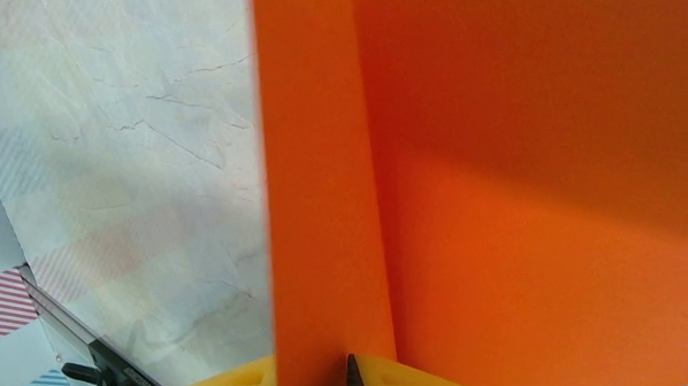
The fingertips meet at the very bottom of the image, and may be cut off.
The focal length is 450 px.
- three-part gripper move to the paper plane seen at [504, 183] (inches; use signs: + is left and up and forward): (-1.8, 1.1, 1.5)
